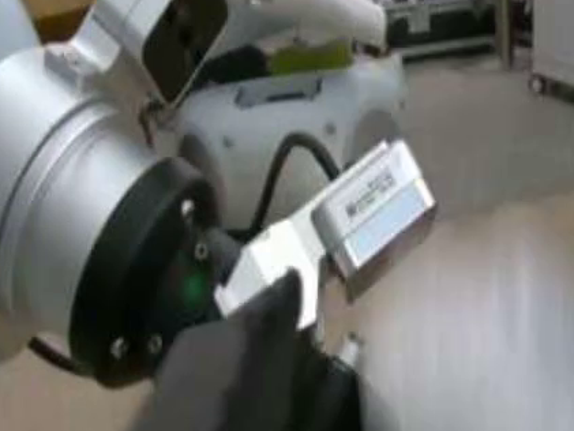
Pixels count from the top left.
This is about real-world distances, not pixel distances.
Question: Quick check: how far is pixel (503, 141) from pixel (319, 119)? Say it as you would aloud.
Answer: Sixty-eight centimetres

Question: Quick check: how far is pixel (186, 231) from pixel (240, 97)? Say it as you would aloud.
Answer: One hundred thirty-five centimetres

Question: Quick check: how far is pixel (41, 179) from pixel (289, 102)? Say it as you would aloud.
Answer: One hundred thirty centimetres

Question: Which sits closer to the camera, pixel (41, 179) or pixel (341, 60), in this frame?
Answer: Pixel (41, 179)

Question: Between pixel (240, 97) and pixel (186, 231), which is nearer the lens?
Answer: Pixel (186, 231)

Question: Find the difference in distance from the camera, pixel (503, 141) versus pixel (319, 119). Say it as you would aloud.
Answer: Forty centimetres

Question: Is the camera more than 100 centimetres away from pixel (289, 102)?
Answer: Yes

